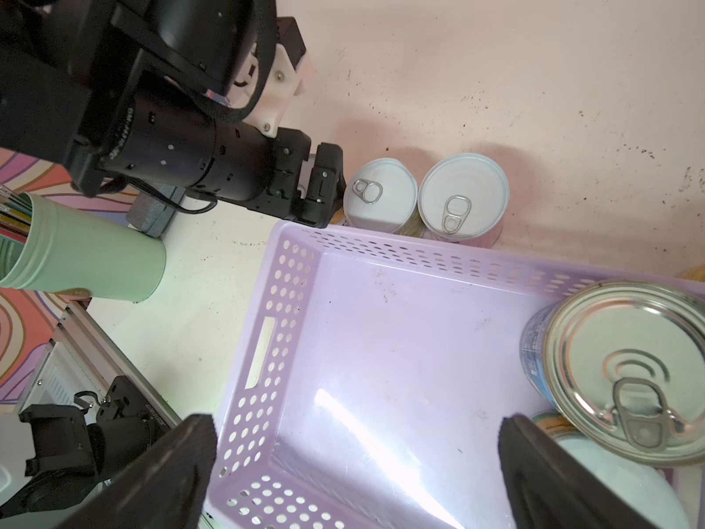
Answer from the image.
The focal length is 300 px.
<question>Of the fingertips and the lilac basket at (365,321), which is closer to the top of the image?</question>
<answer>The lilac basket at (365,321)</answer>
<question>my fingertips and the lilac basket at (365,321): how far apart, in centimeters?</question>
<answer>23.4 centimeters</answer>
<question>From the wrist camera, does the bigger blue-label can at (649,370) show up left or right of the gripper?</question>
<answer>Right</answer>
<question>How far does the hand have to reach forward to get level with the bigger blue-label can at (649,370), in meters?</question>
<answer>0.054 meters</answer>
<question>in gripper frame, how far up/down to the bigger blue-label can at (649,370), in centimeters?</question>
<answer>2.8 centimeters down</answer>
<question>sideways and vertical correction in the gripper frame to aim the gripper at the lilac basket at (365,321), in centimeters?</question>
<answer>0.1 centimeters right, 11.2 centimeters down</answer>
